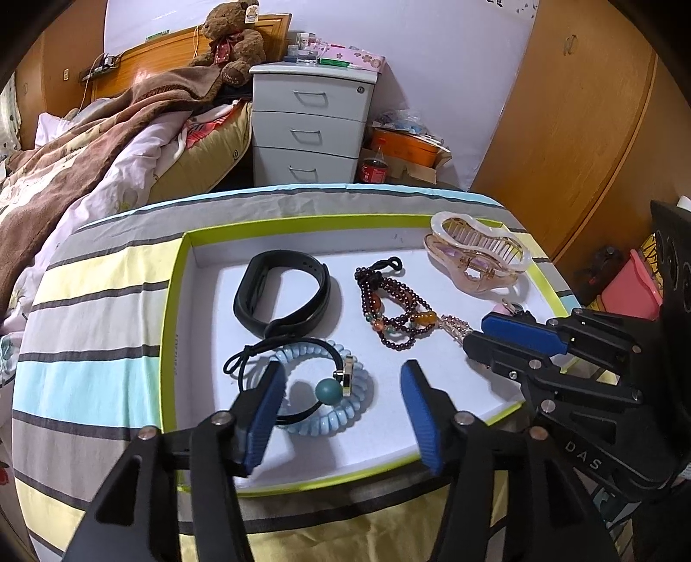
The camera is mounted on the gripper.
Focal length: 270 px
* **the spot at 356,122 range from camera:** 71.0 centimetres
* **depth margin the spot at 224,110 over the spot at 377,290:** 48.2 centimetres
* **farthest of the spot at 258,325 and the spot at 426,260:** The spot at 426,260
* **estimated depth of the spot at 189,144:** 54.9 centimetres
